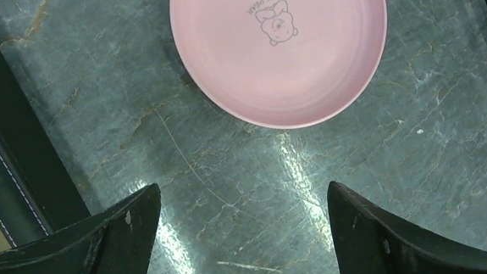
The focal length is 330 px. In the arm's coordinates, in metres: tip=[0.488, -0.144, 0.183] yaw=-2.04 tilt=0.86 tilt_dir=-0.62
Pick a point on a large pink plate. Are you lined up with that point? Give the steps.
Large pink plate: pixel (279, 25)
Going straight down, the gripper lands at: (214, 164)
Gap right in the image ~ 0.061 m
Gap up in the image ~ 0.131 m
Image right, in the arm's axes = (cos(yaw), sin(yaw)) = (cos(-2.04), sin(-2.04)) = (-0.452, -0.892)
Image up, in the arm's axes = (-sin(yaw), cos(yaw)) = (0.892, -0.452)
Move = gap right * image right + gap up * image up = 0.061 * (-0.452, -0.892) + 0.131 * (0.892, -0.452) = (0.089, -0.114) m
Target = tip + move = (0.488, -0.144) + (0.089, -0.114) = (0.577, -0.258) m
Distance to move = sqrt(0.089**2 + (-0.114)**2) = 0.145 m
Lined up (within 0.02 m)? 0.145 >= 0.02, so no
